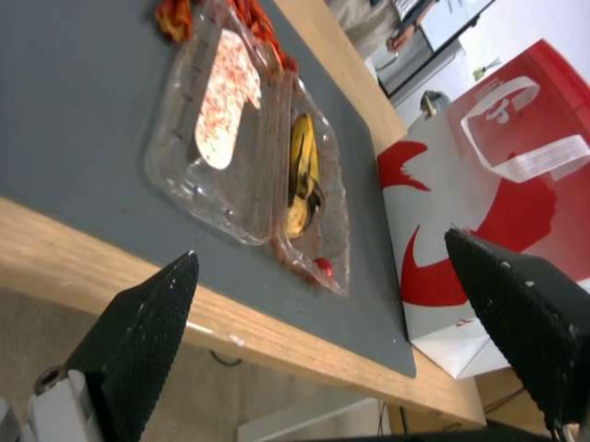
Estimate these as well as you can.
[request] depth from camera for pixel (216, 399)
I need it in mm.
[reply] About 1074 mm.
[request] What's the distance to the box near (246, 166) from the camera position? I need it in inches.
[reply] I'd say 10.7 in.
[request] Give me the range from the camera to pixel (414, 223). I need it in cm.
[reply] Somewhere near 47.9 cm.
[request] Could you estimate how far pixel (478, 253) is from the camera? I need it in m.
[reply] Roughly 0.098 m from the viewpoint.
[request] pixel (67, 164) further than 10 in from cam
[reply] No.
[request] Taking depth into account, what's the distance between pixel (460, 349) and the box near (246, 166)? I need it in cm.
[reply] My estimate is 37.3 cm.
